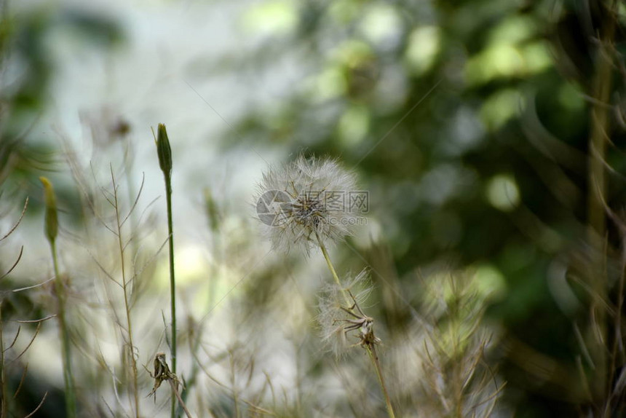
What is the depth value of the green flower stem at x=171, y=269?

about 13.0 inches

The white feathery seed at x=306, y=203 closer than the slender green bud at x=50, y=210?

no

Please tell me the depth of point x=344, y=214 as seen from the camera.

about 15.7 inches

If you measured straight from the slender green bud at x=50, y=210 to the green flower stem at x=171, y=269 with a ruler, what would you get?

about 2.3 inches

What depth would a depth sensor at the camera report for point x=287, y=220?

about 15.4 inches

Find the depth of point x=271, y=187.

about 16.0 inches

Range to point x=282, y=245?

about 15.2 inches

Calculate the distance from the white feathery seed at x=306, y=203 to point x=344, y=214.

about 0.7 inches

